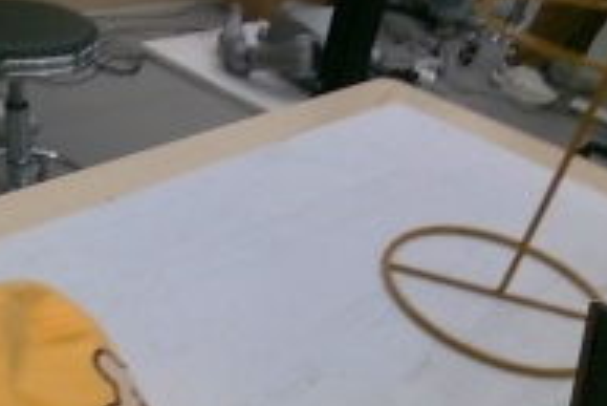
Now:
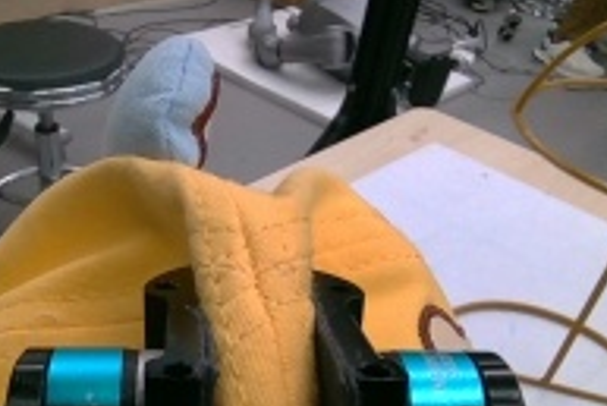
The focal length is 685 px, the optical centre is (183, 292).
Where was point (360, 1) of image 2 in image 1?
[327, 13]
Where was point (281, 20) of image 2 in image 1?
[250, 32]
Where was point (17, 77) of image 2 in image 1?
out of view
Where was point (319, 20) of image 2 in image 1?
[287, 30]
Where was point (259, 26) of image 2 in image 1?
[229, 34]
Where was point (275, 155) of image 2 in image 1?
hidden
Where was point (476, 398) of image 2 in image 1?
on the gripper
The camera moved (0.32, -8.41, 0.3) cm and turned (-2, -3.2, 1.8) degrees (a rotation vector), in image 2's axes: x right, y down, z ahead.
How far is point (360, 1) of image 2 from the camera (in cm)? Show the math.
Same point in image 1: (327, 13)
Lens distortion: small
Corrected for the turn = (327, 13) rotated by (2, 3.2, -1.8) degrees = (360, -24)
Parallax in y = -24 − 1 = -25 px
Pixels from centre = -24 − 292 = -316 px
Depth = (focal length × move down − pixels from centre × move ahead) / parallax = (685 × (-8.41) − (-316) × 0.3) / (-25) = (-5760.85 − (-94.8)) / (-25) = -5666.05 / (-25) = 226.6 cm
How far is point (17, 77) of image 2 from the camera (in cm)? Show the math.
Same point in image 1: out of view, so can't triangulate
Depth by eye ≈ 112.8 cm
